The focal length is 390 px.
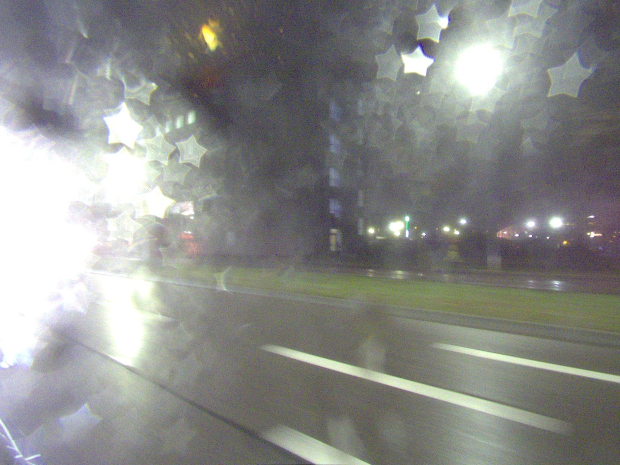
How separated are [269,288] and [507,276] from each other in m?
13.8

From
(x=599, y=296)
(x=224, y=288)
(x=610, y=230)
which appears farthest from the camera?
(x=610, y=230)

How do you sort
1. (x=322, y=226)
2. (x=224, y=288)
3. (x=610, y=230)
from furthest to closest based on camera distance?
(x=610, y=230)
(x=322, y=226)
(x=224, y=288)

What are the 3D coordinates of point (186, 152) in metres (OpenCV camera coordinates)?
(-17.27, -10.87, 53.85)

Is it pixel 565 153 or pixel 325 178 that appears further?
pixel 325 178

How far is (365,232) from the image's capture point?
54658 mm

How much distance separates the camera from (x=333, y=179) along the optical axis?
49652mm

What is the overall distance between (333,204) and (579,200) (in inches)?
1248

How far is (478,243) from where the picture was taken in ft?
163

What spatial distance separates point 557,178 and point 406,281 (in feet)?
44.3

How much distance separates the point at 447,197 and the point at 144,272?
55.9 feet

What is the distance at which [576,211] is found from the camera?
66.1 feet

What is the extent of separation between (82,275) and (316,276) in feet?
33.9

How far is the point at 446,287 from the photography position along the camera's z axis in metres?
10.3

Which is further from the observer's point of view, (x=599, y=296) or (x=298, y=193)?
(x=298, y=193)

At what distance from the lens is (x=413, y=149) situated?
23171 millimetres

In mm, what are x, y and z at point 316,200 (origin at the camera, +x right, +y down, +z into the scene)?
(702, -3785, 46615)

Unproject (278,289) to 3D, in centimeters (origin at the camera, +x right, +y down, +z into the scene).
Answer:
(-81, 139, 970)

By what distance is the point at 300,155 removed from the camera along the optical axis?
147 feet

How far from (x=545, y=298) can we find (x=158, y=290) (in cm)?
998

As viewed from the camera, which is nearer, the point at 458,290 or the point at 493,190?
the point at 458,290

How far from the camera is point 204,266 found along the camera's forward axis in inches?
734

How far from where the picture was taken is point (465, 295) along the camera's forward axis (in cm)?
886
